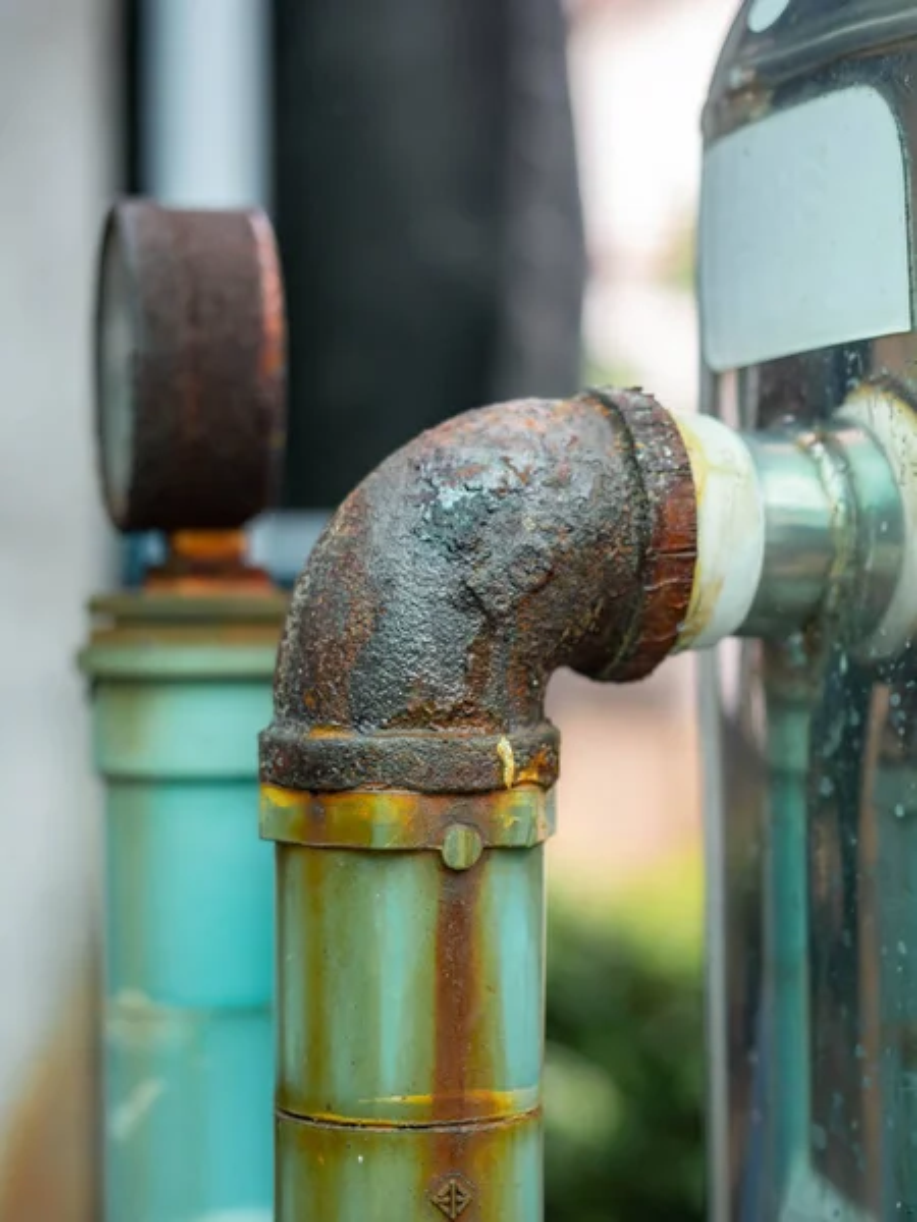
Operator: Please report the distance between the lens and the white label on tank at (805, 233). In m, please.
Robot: 0.432
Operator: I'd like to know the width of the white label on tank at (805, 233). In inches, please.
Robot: 1.8
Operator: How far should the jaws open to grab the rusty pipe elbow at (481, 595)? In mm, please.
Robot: 52
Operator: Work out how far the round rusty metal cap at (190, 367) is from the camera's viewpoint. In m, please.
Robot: 0.508
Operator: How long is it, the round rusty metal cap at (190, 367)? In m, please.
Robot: 0.058
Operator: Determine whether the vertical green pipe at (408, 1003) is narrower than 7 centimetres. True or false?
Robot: True
